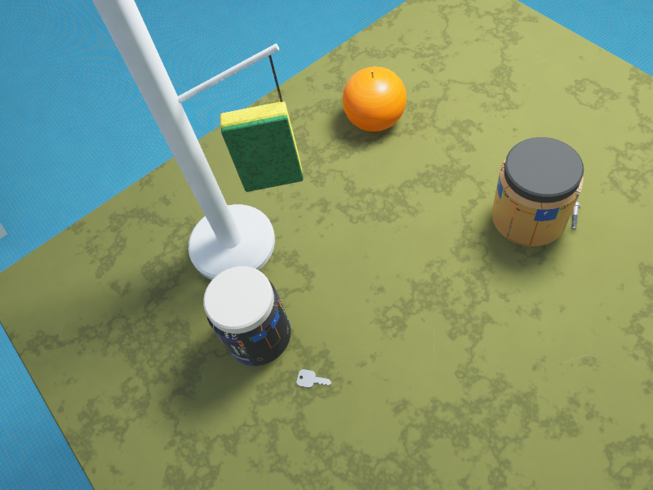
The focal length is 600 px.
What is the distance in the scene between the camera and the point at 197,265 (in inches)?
28.69

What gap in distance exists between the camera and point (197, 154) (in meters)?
0.593

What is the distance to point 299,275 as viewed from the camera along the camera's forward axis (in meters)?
0.720

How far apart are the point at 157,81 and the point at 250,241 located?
27.1 cm

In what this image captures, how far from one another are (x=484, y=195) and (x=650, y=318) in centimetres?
23.0

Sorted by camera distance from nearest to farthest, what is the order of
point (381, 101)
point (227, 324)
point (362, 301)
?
point (227, 324), point (362, 301), point (381, 101)

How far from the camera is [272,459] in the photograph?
615 millimetres

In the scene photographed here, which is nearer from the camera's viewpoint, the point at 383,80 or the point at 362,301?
the point at 362,301

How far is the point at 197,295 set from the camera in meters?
0.723

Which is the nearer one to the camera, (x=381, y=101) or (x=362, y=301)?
(x=362, y=301)

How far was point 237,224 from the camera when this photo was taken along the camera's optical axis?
75.2 centimetres

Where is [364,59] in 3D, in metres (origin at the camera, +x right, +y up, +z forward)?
(0.056, 0.275, 0.895)

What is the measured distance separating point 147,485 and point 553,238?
20.24 inches

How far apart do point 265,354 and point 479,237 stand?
0.942ft

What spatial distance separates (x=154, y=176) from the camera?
826 mm

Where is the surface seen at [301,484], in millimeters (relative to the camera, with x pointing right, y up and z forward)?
(-25, -237, 599)

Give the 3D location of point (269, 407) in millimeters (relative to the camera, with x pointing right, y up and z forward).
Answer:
(-60, -172, 643)

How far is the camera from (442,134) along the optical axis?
805 mm

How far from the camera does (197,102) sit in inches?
81.96

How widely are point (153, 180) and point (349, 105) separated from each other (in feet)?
0.932

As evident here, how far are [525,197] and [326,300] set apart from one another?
24.6 centimetres

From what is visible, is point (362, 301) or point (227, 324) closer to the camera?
point (227, 324)

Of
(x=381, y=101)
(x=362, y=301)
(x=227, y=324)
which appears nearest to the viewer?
(x=227, y=324)
